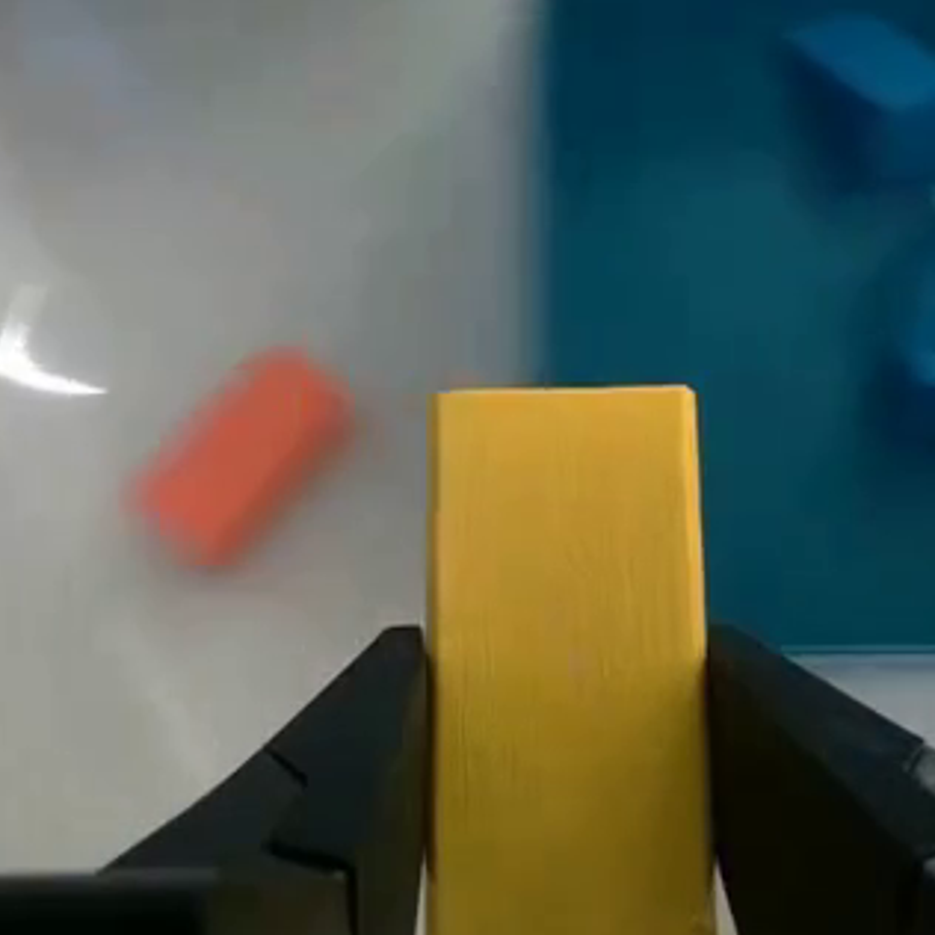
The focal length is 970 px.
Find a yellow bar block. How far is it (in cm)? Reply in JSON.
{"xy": [572, 859], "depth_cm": 8.9}
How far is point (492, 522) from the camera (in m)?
0.095
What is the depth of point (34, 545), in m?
0.263
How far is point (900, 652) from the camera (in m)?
0.249
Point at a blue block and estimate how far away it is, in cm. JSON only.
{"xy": [895, 96], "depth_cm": 27.5}
